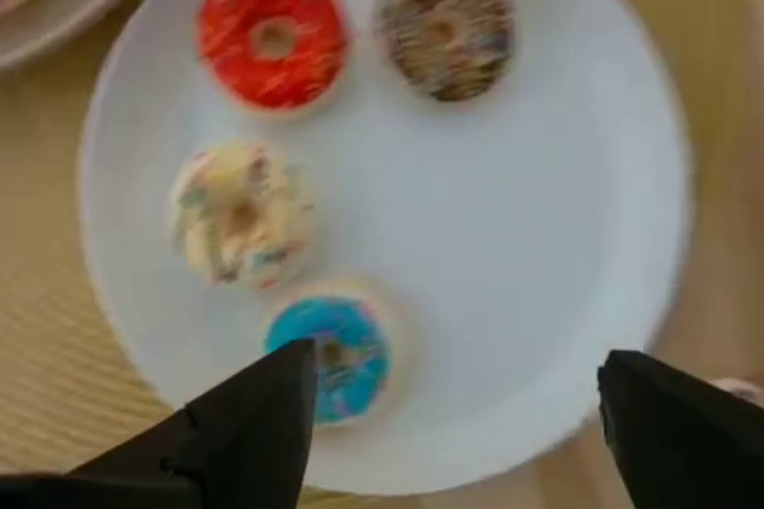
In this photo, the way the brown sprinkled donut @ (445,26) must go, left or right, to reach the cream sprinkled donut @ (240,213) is left.
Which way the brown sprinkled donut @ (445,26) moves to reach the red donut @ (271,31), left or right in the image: left.
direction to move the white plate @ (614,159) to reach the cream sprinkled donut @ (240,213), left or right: left
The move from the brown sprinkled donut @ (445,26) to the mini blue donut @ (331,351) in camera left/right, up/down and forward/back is 3.7cm left, 10.5cm down and 0.0cm back.
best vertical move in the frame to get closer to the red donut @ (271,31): up
